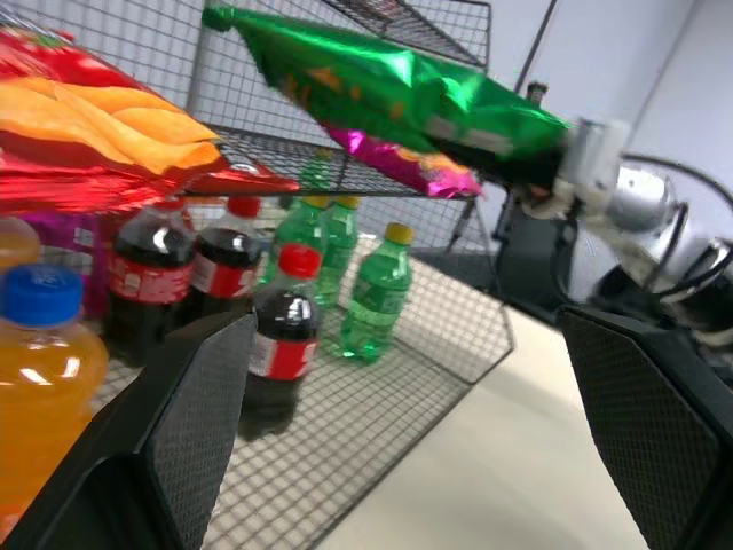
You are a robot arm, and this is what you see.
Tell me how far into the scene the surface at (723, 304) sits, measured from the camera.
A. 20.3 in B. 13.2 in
B

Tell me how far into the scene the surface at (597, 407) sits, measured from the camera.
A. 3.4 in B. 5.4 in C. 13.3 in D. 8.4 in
A

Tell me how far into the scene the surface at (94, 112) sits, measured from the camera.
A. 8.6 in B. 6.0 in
B

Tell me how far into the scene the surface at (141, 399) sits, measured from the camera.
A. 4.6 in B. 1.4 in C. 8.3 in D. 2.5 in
D

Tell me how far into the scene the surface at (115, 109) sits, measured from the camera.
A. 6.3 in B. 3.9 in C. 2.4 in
A

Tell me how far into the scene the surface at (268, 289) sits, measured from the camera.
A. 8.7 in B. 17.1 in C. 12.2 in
C

